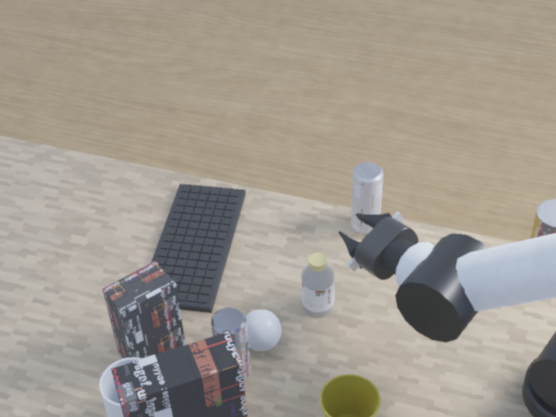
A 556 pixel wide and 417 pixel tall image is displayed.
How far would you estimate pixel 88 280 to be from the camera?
1.620 metres

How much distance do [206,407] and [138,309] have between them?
0.198m

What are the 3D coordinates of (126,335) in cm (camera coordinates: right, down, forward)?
(-23.0, 19.2, 139.6)

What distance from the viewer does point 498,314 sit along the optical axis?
5.034 feet

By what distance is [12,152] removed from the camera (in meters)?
1.883

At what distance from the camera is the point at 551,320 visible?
1522mm

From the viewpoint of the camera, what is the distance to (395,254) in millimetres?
1367

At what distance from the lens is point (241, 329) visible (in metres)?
1.363

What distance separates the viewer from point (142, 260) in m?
1.651

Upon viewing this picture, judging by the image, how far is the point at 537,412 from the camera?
4.493ft

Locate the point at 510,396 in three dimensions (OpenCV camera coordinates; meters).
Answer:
(0.358, 0.289, 1.417)

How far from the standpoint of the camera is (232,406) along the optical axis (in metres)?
1.287

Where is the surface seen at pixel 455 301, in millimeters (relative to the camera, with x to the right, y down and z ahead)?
(238, 124, 1236)
